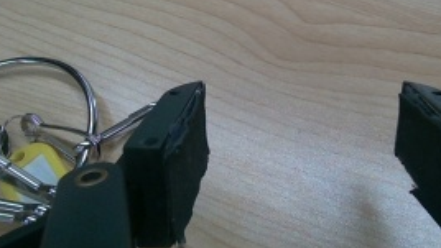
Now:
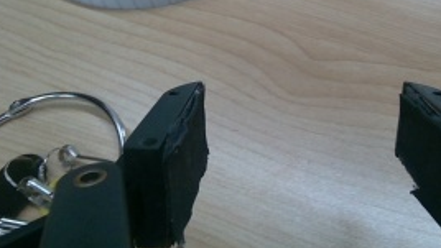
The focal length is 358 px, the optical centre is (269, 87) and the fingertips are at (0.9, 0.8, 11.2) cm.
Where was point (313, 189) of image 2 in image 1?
[303, 161]
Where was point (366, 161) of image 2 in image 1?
[362, 130]
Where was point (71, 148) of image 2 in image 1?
[35, 117]
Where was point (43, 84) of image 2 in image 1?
[9, 50]
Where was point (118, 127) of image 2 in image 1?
[89, 95]
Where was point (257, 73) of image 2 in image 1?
[244, 36]
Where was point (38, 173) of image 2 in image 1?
out of view
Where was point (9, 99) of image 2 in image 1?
out of view
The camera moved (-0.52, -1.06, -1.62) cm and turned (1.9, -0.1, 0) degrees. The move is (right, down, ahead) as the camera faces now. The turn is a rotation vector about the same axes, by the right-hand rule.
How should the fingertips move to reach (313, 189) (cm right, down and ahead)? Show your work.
Match in image 1: (303, 161)
Lens distortion: small
Corrected for the turn = (303, 161) rotated by (-1.9, 0.1, 0) degrees = (304, 173)
Shift in y = 173 - 189 = -16 px
Pixels from centre = 173 - 87 = 86 px
Depth = (focal length × move down - pixels from centre × move ahead) / shift = (358 × (-1.06) - 86 × (-1.62)) / (-16) = (-379.48 - (-139.32)) / (-16) = -240.16 / (-16) = 15.0 cm
Right of the camera = (x - centre x) × depth / focal length = (313 - 269) × 15.0 / 358 = 1.8 cm
Down from the camera = (y - centre y) × depth / focal length = (189 - 87) × 15.0 / 358 = 4.3 cm
Offset = (right, down, depth) - fingertips = (1.8, 4.3, 15.0) - (0.9, 0.8, 11.2) = (0.9, 3.5, 3.8) cm
Between the fingers? no
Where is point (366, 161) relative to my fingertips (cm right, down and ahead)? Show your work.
Match in image 1: (362, 130)
Lens distortion: small
Corrected for the turn = (362, 130) rotated by (-1.9, 0.1, 0) degrees = (363, 142)
Shift in y = 142 - 161 = -19 px
Pixels from centre = 142 - 87 = 55 px
Depth = (focal length × move down - pixels from centre × move ahead) / shift = (358 × (-1.06) - 55 × (-1.62)) / (-19) = (-379.48 - (-89.1)) / (-19) = -290.38 / (-19) = 15.3 cm
Right of the camera = (x - centre x) × depth / focal length = (366 - 269) × 15.3 / 358 = 4.1 cm
Down from the camera = (y - centre y) × depth / focal length = (161 - 87) × 15.3 / 358 = 3.2 cm
Offset = (right, down, depth) - fingertips = (4.1, 3.2, 15.3) - (0.9, 0.8, 11.2) = (3.2, 2.4, 4.1) cm
Between the fingers? no
